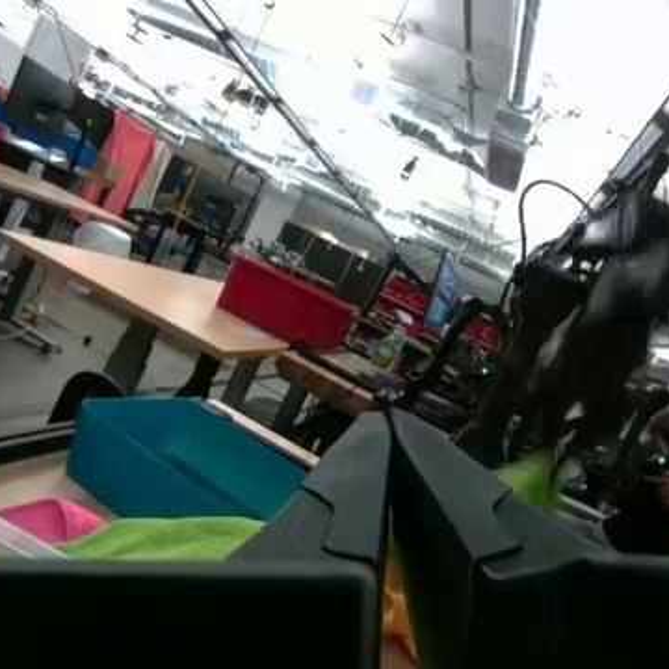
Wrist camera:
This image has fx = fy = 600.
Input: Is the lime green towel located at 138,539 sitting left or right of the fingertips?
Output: Left
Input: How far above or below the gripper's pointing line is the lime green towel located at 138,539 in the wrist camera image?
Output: Down 21.6 centimeters
